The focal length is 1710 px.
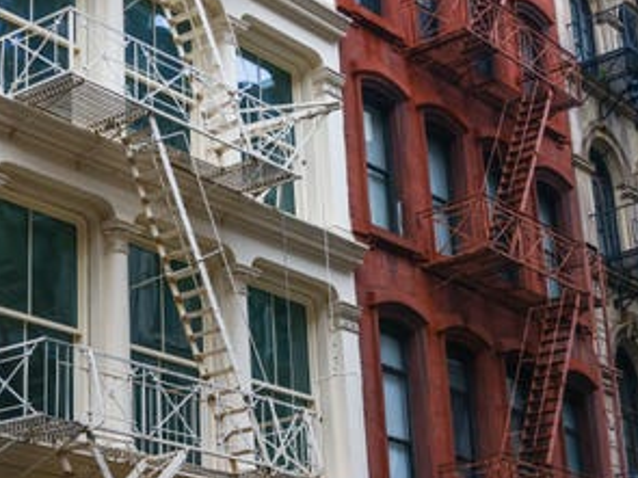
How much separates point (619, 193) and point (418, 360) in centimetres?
926

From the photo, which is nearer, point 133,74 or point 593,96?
point 133,74

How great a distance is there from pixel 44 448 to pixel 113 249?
328cm

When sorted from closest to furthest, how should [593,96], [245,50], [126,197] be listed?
[126,197]
[245,50]
[593,96]

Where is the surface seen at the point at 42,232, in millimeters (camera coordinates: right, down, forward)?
(-3236, -75, 19813)

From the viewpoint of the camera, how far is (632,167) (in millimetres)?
33950

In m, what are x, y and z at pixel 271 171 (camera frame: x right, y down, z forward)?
(-0.60, -0.84, 21.41)

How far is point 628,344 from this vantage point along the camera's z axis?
31.8 meters

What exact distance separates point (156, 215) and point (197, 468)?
359 centimetres

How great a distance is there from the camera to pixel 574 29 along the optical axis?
34.2 metres

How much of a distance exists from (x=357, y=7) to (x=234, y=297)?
659 centimetres

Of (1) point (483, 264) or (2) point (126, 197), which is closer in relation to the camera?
(2) point (126, 197)

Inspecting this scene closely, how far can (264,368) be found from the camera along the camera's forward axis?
22.6m

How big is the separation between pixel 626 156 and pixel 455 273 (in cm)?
876

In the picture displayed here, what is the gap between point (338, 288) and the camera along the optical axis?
24003 millimetres

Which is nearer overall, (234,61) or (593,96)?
(234,61)

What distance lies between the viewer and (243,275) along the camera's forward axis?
73.2 ft

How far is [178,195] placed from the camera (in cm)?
1960

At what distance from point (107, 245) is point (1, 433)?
143 inches

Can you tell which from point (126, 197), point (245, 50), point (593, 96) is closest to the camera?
point (126, 197)

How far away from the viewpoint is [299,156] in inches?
890

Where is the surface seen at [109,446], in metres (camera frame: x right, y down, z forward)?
(-2.26, 2.25, 18.36)

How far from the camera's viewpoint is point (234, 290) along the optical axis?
22.0 meters
